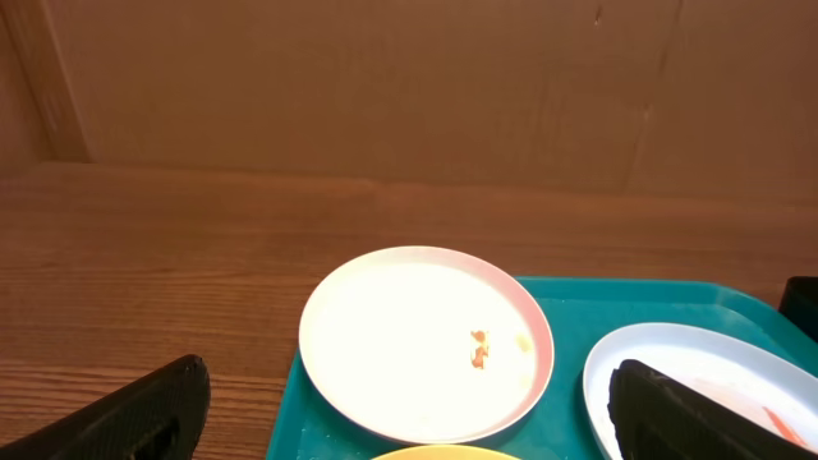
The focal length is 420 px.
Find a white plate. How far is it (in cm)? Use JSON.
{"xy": [399, 307], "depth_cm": 35.2}
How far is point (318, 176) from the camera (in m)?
0.609
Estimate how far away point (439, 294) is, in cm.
36.4
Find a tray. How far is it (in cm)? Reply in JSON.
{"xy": [589, 306], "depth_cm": 38.5}
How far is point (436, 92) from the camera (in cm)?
56.2
